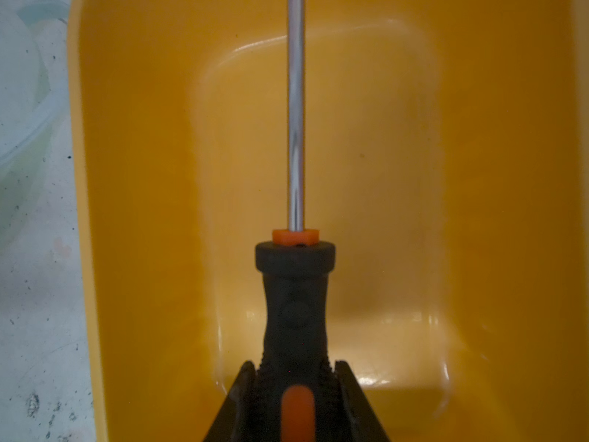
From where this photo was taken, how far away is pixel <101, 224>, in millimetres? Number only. 102
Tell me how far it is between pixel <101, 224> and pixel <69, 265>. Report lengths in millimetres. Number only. 112
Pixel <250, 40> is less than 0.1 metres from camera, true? No.
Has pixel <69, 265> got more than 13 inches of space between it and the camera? No.
